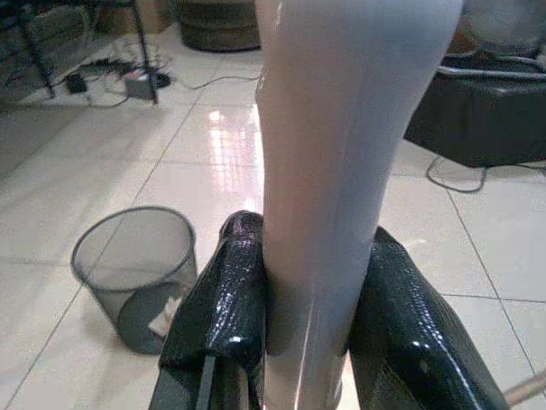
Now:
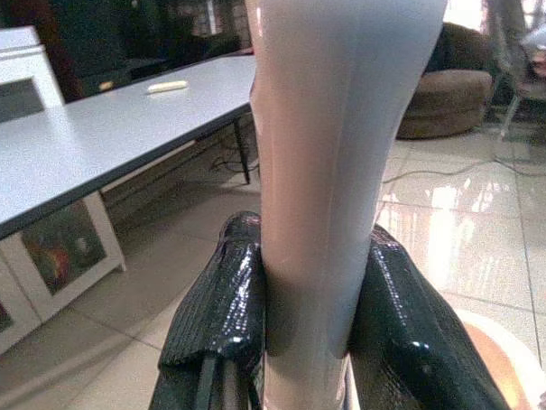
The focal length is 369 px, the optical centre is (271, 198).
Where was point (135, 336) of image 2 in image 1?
out of view
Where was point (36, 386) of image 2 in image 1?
out of view
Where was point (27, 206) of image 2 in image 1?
out of view
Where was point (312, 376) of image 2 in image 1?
on the gripper
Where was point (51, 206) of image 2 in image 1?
out of view
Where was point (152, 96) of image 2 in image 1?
out of view
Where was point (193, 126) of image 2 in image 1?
out of view
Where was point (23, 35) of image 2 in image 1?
out of view
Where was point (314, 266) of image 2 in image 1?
moved
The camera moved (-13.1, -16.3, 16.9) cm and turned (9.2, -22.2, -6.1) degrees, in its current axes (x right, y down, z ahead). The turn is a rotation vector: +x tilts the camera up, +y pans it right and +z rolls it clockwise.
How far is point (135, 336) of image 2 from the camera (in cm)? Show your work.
Same point in image 1: out of view, so can't triangulate
Depth by eye ~ 106.8 cm
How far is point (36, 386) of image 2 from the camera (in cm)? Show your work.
Same point in image 1: out of view, so can't triangulate
Depth by eye ~ 96.4 cm
